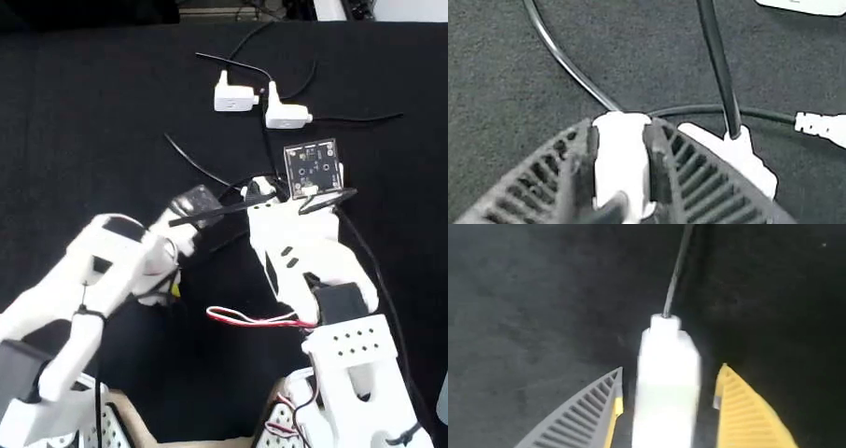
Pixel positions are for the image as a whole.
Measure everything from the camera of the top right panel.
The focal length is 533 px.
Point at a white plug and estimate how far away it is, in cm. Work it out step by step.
Position in the image: (621, 175)
Opposite edges: (594, 174), (649, 174)
Span in the image = 649 − 594 = 55 px
Real span ≈ 1.2 cm
Distance = focal length × real span ÷ span in the image = 533 × 1.2 ÷ 55 = 11.6 cm
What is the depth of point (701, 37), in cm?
26.6
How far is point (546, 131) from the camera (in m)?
0.241
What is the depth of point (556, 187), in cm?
10.9
